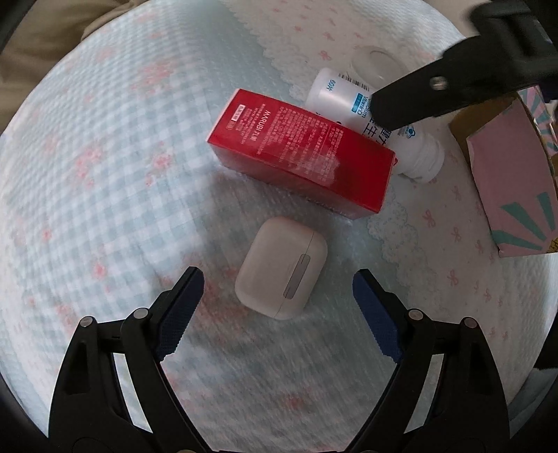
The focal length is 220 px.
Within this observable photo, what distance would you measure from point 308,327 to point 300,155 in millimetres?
93

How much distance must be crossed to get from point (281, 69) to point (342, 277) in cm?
16.7

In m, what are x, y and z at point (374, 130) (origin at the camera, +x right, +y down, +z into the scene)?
(0.053, -0.047, 0.102)

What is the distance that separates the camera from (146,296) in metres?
0.11

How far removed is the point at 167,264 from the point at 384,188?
12.7 centimetres

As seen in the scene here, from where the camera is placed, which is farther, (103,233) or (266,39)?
(266,39)

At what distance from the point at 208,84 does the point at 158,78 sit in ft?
0.19

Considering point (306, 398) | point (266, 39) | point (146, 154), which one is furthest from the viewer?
point (266, 39)

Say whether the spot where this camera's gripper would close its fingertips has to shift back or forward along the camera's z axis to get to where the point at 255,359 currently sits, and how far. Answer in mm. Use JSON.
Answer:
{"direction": "back", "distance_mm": 26}

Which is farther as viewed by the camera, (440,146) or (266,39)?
(266,39)

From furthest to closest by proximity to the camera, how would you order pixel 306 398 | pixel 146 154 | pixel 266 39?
pixel 266 39 > pixel 146 154 > pixel 306 398

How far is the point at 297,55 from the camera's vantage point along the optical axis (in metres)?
0.15

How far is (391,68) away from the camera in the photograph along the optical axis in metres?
0.16

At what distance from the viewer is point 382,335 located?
0.220 feet

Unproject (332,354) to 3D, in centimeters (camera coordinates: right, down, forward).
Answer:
(3.4, 8.4, 10.7)

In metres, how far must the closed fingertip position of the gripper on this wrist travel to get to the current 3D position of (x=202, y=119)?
0.12

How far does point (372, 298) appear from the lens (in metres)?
0.08

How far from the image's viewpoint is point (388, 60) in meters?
0.16

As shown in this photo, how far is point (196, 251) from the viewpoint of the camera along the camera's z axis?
0.381 feet

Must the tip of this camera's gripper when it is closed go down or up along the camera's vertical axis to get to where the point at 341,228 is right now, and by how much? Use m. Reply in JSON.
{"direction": "up", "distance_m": 0.028}

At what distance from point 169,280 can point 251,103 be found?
109 millimetres

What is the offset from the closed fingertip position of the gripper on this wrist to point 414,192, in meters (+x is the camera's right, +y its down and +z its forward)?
(0.100, -0.053, 0.002)

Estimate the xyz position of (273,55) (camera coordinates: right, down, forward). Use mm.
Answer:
(-4, -146, 153)

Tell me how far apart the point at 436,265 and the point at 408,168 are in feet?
0.24

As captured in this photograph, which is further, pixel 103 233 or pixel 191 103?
pixel 191 103

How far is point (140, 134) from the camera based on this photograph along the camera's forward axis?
13.1cm

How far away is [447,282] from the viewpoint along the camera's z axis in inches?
4.71
